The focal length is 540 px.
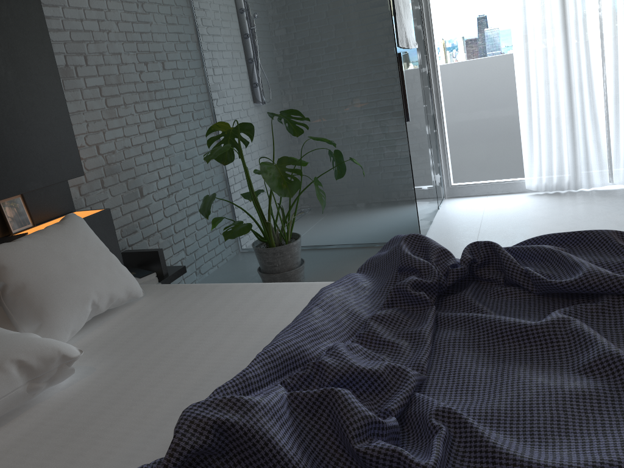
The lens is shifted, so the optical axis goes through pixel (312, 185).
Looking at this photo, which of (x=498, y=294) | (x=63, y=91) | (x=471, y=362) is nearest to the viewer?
(x=471, y=362)

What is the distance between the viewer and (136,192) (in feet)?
10.2

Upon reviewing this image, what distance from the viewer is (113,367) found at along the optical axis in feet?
5.44

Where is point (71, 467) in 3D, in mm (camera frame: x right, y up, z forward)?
(-542, -634, 1214)

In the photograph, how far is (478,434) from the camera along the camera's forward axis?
0.94m

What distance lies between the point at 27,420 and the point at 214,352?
1.70 feet

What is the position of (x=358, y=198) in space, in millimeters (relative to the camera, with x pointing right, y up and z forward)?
(317, -85, 3710)

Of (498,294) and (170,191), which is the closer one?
(498,294)

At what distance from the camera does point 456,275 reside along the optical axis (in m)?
1.52

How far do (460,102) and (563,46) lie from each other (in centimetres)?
87

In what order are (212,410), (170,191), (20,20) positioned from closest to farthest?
(212,410)
(20,20)
(170,191)

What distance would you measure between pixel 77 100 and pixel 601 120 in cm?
365

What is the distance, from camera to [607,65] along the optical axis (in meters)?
4.00

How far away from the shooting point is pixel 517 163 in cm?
448

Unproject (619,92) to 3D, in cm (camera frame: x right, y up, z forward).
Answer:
(228, 69, 399)

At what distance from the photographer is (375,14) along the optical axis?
11.1ft

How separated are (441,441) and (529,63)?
3795 mm

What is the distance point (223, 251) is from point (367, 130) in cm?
137

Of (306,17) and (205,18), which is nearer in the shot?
(306,17)

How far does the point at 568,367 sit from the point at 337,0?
9.27ft

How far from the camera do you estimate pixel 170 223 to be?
339cm

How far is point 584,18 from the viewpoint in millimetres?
3921

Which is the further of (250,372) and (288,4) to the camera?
(288,4)
